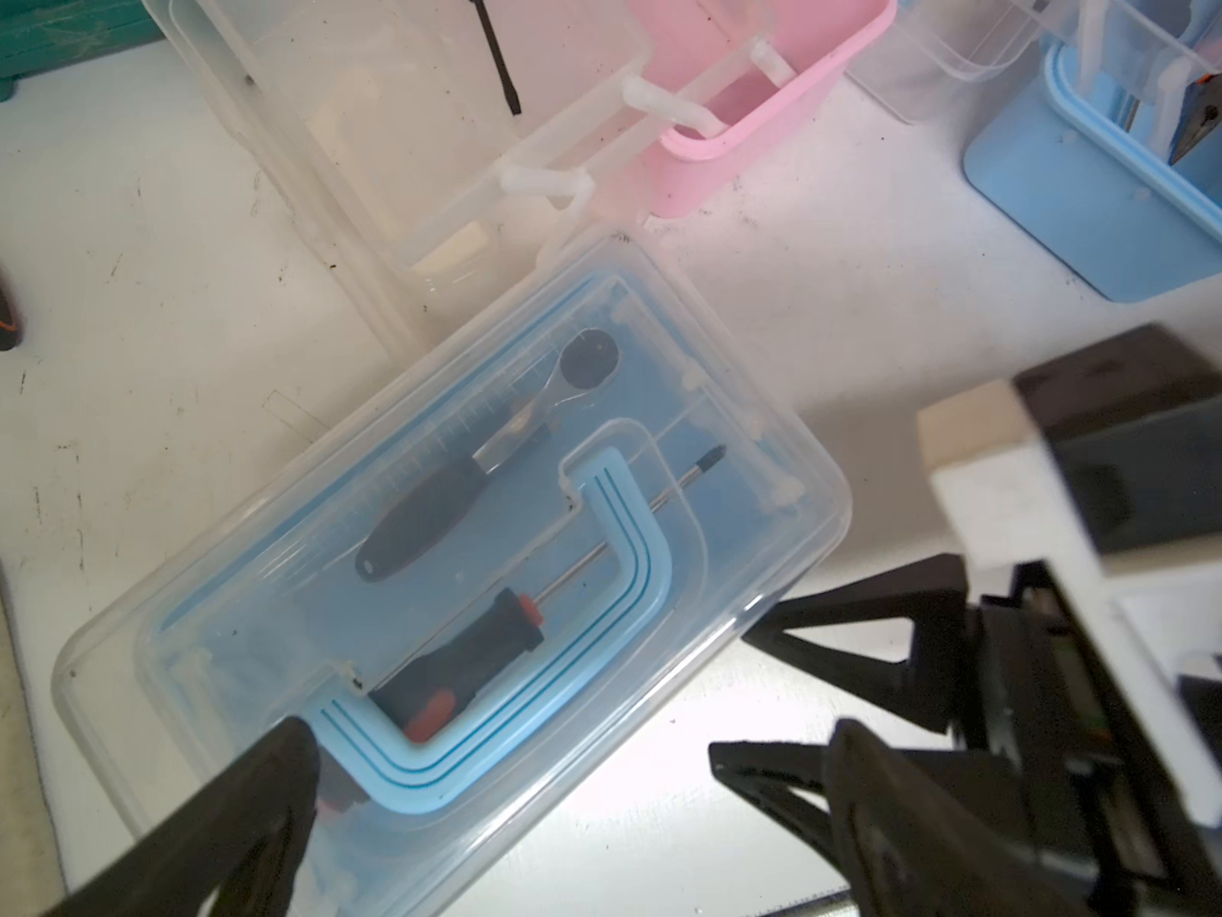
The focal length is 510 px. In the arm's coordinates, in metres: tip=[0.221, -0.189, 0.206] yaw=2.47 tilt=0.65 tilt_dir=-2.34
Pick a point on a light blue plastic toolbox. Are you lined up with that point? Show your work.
Light blue plastic toolbox: pixel (1147, 224)
Going straight down, the gripper lands at: (554, 656)
Error right in the image ~ 0.321 m
Error up in the image ~ 0.195 m
Image right, in the arm's axes = (cos(yaw), sin(yaw)) = (cos(2.47), sin(2.47)) = (-0.783, 0.622)
Image up, in the arm's axes = (-sin(yaw), cos(yaw)) = (-0.622, -0.783)
Move = error right * image right + error up * image up = 0.321 * (-0.783, 0.622) + 0.195 * (-0.622, -0.783) = (-0.373, 0.047) m
New position = tip + move = (0.221, -0.189) + (-0.373, 0.047) = (-0.152, -0.142) m
Length of the move = sqrt((-0.373)**2 + 0.047**2) = 0.376 m
Lined up (within 0.02 m)? 0.376 >= 0.02, so no
